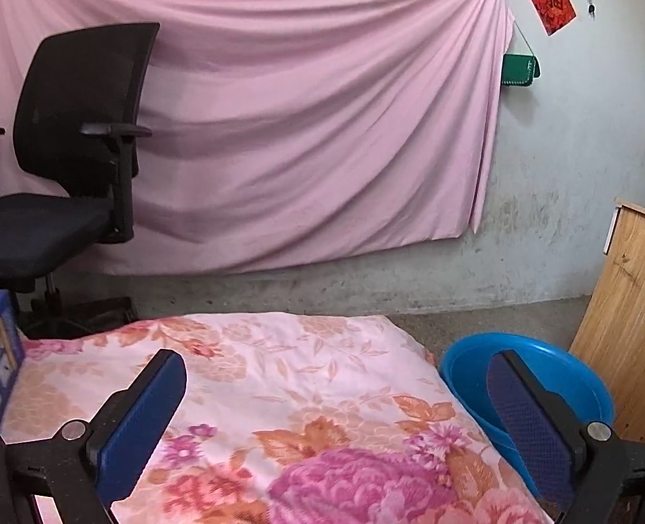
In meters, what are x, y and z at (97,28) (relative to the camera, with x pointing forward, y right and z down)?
(0.713, -0.648, -0.653)

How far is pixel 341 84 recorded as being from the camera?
1026 mm

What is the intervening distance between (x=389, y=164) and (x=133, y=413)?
1.177 m

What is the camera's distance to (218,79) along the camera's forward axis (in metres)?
0.946

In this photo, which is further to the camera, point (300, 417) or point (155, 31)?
point (155, 31)

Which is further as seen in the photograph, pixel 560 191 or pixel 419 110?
pixel 560 191

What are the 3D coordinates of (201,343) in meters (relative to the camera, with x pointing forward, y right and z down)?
(0.376, -0.133, 0.091)

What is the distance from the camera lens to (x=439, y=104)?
1125 millimetres

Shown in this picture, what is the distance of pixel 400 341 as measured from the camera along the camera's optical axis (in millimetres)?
436

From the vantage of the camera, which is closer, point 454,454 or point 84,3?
point 454,454

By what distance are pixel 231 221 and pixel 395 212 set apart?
1.813ft

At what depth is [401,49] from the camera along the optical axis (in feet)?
3.387

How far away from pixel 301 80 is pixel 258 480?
1058mm

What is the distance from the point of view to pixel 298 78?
1000mm

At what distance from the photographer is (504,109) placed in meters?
1.272

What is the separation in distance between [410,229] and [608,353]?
2.674ft

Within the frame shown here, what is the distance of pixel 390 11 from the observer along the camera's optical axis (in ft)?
3.200

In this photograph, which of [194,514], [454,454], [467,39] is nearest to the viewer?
[194,514]

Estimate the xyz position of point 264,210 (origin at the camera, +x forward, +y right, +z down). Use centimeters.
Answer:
(112.2, -18.5, -16.1)

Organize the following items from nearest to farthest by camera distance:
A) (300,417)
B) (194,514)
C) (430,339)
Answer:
(194,514), (300,417), (430,339)

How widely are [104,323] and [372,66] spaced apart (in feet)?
4.025

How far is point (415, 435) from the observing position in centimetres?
27.7

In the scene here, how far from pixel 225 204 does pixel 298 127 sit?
0.325 meters
